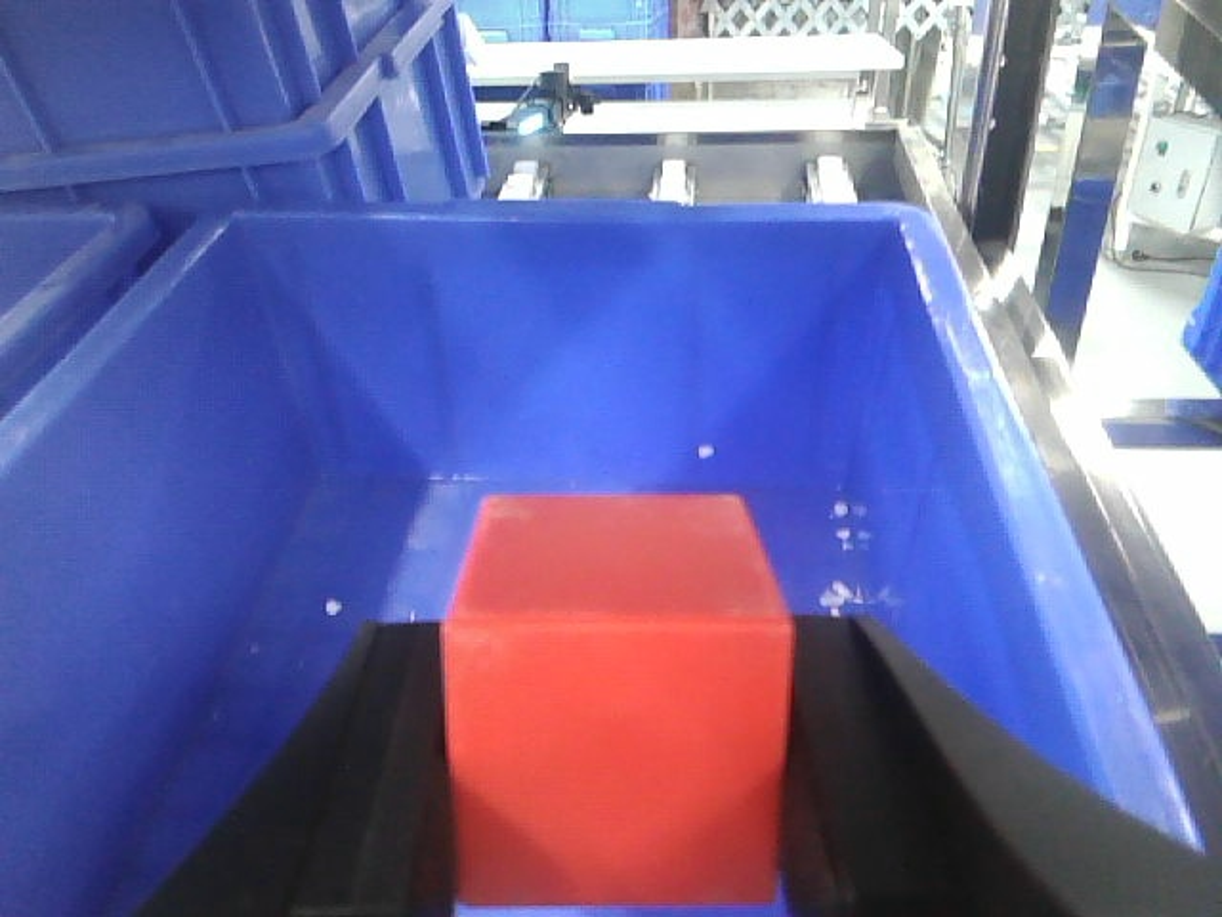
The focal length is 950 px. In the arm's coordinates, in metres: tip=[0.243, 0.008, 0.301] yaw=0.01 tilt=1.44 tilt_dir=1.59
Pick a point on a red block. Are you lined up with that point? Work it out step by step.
Red block: at (619, 696)
Going straight down, the gripper lands at: (610, 662)
Gap right in the picture ≈ 0.002 m
Gap up in the picture ≈ -0.019 m
Picture right, in the arm's axes = (cos(yaw), sin(yaw)) = (cos(0.01), sin(0.01)) = (1.000, 0.010)
Picture up, in the arm's axes = (-sin(yaw), cos(yaw)) = (-0.010, 1.000)
Move = gap right · picture right + gap up · picture up = 0.002 · (1.000, 0.010) + (-0.019) · (-0.010, 1.000) = (0.002, -0.019) m
Goal = tip + move = (0.243, 0.008) + (0.002, -0.019) = (0.245, -0.011) m
Distance to move = √(0.002² + (-0.019)²) = 0.019 m
Lined up (within 0.02 m)? 0.019 < 0.02, so yes
